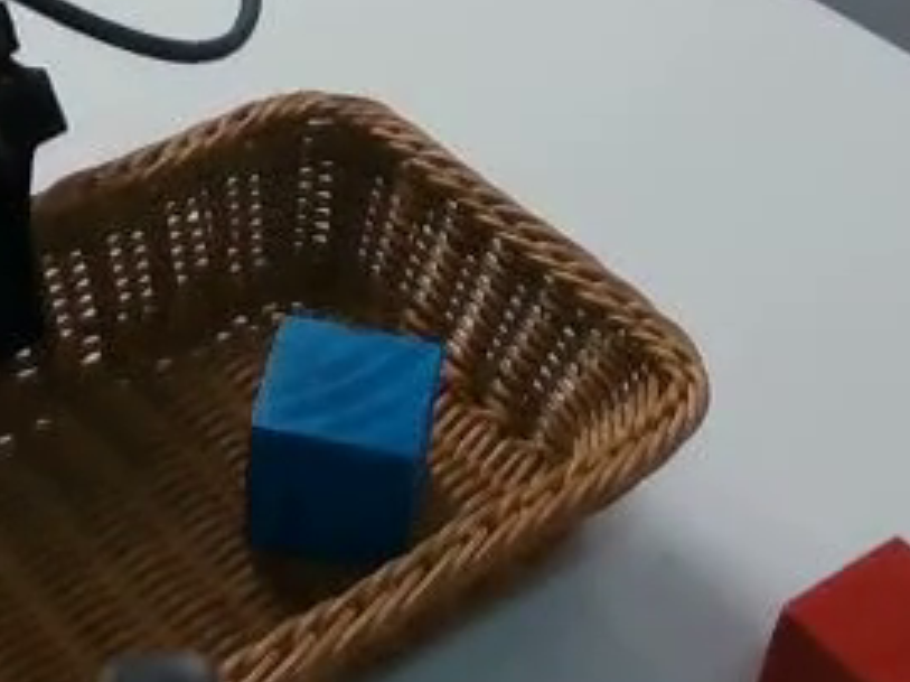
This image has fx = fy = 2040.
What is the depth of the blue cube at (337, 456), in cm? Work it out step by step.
Actual size ≈ 6.9 cm
Edges: (323, 560), (356, 330)
Size in pixels = √((356 − 323)² + (560 − 330)²) = 232 px
Distance = focal length × actual size / size in pixels = 2040 × 6.9 / 232 = 60.7 cm
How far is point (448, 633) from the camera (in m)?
0.608
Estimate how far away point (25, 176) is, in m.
0.594
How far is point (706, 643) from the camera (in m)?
0.610
